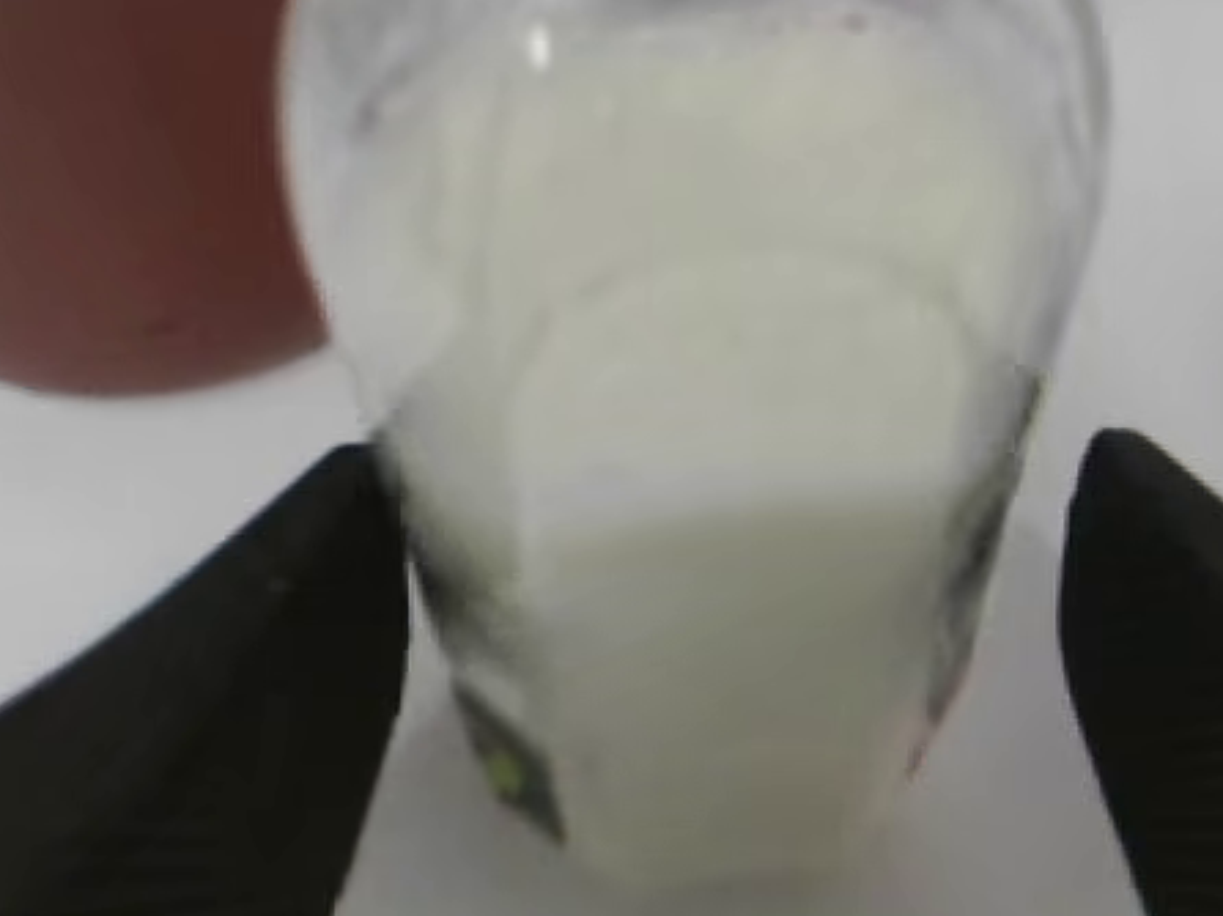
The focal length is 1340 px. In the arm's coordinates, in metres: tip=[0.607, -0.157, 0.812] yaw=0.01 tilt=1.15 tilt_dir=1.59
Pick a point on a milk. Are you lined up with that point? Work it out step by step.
Milk: at (697, 459)
Where the gripper would land, going straight down: (740, 748)
Error right in the image: about -0.003 m
Error up in the image: about -0.013 m, ignoring height (the point only appears above the landing spot because of the viewpoint)
Image right, in the arm's axes = (cos(yaw), sin(yaw)) = (cos(0.01), sin(0.01)) = (1.000, 0.010)
Image up, in the arm's axes = (-sin(yaw), cos(yaw)) = (-0.010, 1.000)
Move = error right * image right + error up * image up = -0.003 * (1.000, 0.010) + (-0.013) * (-0.010, 1.000) = (-0.003, -0.013) m
Goal = tip + move = (0.607, -0.157) + (-0.003, -0.013) = (0.604, -0.170) m
Distance to move = sqrt((-0.003)^2 + (-0.013)^2) = 0.013 m
Lined up (within 0.02 m)? 0.013 < 0.02, so yes
